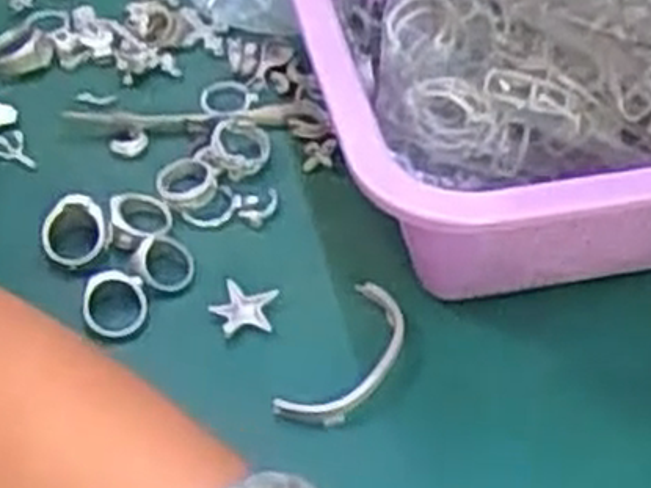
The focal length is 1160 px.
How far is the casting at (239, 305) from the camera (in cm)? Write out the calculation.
Endpoints: (209, 308), (271, 307)
Actual span: about 2.3 cm
Span in the image = sqrt((271 - 209)^2 + (308 - 307)^2) = 62 px
Distance = focal length * actual span / span in the image = 1160 * 2.3 / 62 = 43.0 cm
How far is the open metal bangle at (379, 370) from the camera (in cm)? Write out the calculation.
Endpoints: (386, 289), (291, 422)
Actual span: about 5.8 cm
Span in the image = sqrt((386 - 291)^2 + (422 - 289)^2) = 163 px
Distance = focal length * actual span / span in the image = 1160 * 5.8 / 163 = 41.3 cm
